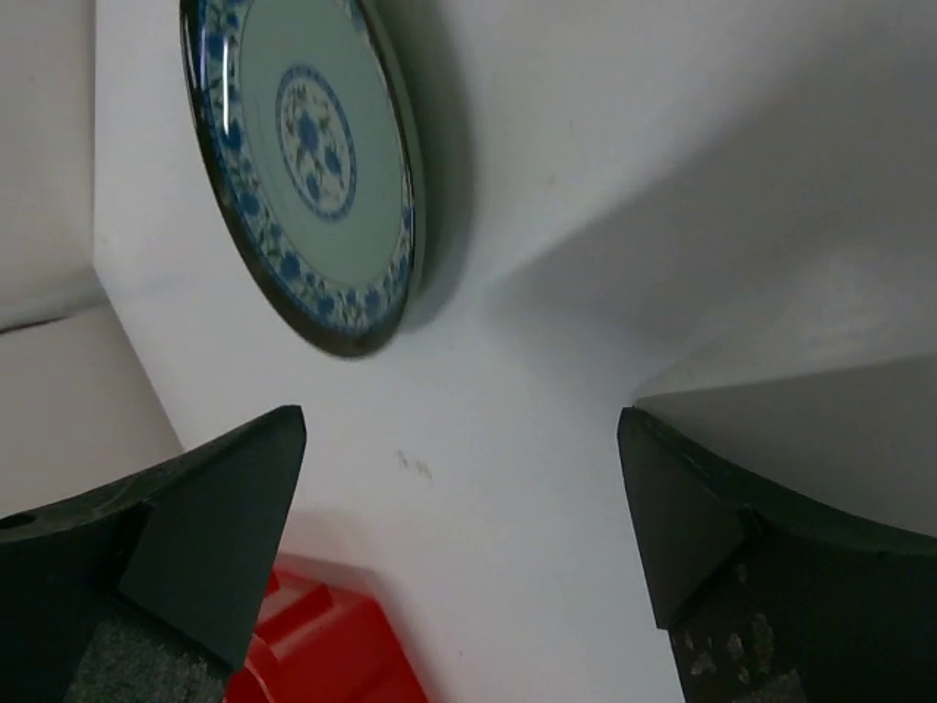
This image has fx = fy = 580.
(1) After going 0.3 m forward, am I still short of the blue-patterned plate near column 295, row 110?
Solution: No.
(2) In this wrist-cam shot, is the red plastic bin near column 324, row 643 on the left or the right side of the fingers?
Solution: Left.
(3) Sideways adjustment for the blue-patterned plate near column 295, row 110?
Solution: Left 63 mm.
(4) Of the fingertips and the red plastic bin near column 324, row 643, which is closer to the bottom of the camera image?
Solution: The red plastic bin near column 324, row 643.
